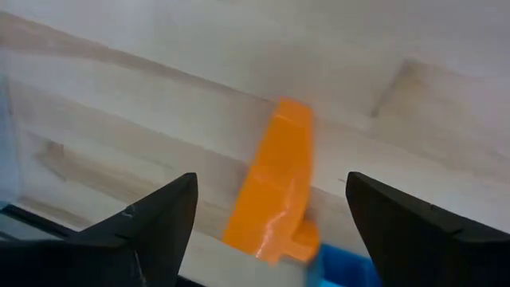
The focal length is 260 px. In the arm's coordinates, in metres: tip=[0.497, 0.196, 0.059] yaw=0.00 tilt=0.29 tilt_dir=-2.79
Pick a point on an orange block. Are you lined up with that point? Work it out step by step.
Orange block: pixel (274, 191)
Going straight down, the gripper lands at: (291, 149)
Error right in the image ≈ -0.007 m
Error up in the image ≈ -0.025 m
Image right, in the arm's axes = (cos(yaw), sin(yaw)) = (cos(0.00), sin(0.00)) = (1.000, 0.000)
Image up, in the arm's axes = (-sin(yaw), cos(yaw)) = (0.000, 1.000)
Move = error right × image right + error up × image up = -0.007 × (1.000, 0.000) + (-0.025) × (0.000, 1.000) = (-0.007, -0.025) m
Target = tip + move = (0.497, 0.196) + (-0.007, -0.025) = (0.490, 0.171) m
Length of the move = √((-0.007)² + (-0.025)²) = 0.026 m
Lined up (within 0.02 m)? 0.026 ≥ 0.02, so no
